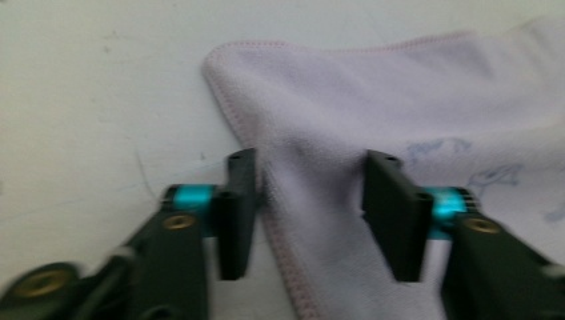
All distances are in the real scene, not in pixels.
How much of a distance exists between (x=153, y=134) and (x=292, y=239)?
0.069 m

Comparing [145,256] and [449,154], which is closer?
[145,256]

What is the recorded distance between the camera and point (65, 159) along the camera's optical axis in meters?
0.102

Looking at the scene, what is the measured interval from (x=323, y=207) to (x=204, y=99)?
0.227 feet

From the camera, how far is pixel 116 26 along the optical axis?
138 millimetres

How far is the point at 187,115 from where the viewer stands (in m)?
0.121

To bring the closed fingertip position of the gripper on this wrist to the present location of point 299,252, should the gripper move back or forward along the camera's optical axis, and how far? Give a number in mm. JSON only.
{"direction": "back", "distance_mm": 27}

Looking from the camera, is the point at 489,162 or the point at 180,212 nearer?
the point at 180,212

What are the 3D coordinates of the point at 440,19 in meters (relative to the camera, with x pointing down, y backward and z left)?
(-0.096, -0.197, -0.109)

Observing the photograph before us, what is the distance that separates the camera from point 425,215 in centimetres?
7.0

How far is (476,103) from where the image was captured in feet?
0.508

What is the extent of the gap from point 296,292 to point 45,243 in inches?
3.08

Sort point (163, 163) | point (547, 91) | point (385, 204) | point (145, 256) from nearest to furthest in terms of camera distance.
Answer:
point (145, 256), point (385, 204), point (163, 163), point (547, 91)

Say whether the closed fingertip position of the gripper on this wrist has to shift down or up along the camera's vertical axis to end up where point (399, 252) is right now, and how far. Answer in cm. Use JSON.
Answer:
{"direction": "down", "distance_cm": 1.8}

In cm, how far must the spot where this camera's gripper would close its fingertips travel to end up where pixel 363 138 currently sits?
2.7

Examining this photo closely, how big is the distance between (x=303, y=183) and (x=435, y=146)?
64 millimetres

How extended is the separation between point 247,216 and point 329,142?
0.138ft

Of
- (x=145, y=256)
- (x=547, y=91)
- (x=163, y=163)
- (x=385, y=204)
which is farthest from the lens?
(x=547, y=91)

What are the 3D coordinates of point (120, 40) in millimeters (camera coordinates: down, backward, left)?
(-55, -134, 75)

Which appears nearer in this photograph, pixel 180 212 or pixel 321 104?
pixel 180 212

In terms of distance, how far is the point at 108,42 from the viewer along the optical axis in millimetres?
133

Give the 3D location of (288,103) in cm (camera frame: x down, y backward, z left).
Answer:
(-2.2, -11.5, -0.3)

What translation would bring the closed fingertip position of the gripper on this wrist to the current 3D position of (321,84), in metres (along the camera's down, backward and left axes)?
(-0.041, -0.020, -0.008)

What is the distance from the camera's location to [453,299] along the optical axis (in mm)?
64

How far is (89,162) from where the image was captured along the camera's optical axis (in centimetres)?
10.3

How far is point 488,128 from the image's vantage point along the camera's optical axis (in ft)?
0.464
